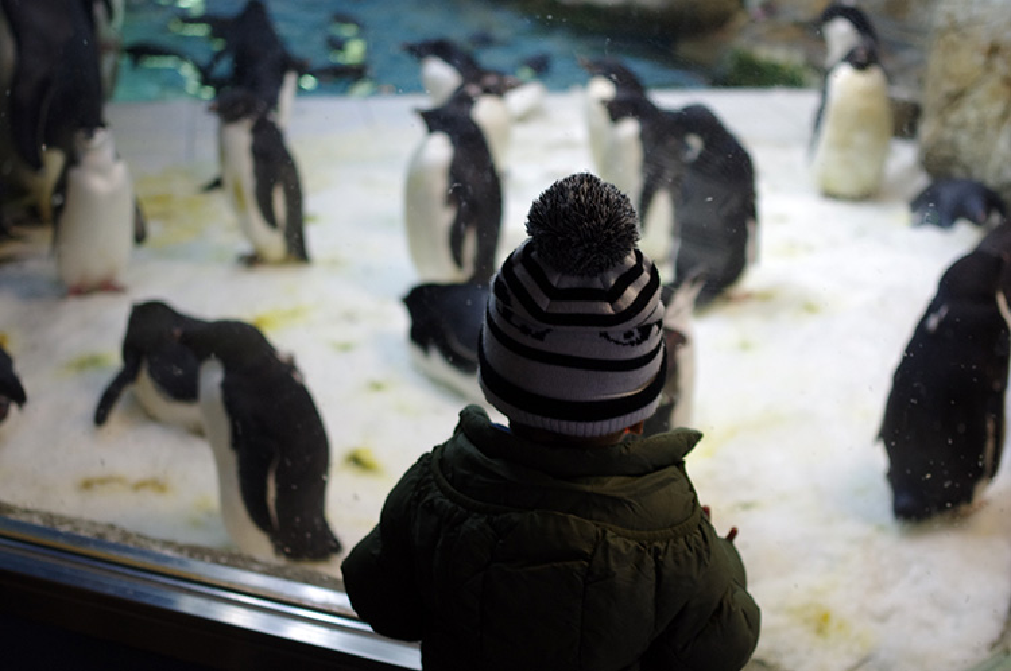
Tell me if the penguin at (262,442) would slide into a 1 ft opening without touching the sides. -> yes
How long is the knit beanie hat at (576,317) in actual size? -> roughly 0.9 ft
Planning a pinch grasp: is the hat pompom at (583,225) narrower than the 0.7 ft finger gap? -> yes
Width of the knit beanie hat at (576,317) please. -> roughly 0.6 ft
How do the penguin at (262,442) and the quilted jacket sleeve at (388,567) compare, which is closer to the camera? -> the quilted jacket sleeve
